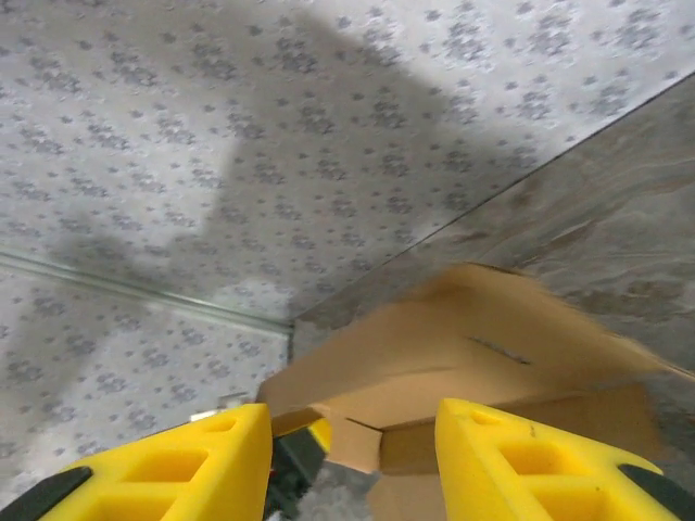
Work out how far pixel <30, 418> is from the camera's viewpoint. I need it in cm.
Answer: Estimated at 66.6 centimeters.
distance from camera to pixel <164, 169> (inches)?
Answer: I'd say 22.7 inches.
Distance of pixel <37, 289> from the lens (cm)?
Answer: Depth: 74.6 centimeters.
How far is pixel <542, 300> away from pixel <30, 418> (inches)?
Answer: 30.7 inches or so.
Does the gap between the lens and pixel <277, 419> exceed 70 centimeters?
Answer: no
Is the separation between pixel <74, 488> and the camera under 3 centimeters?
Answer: no
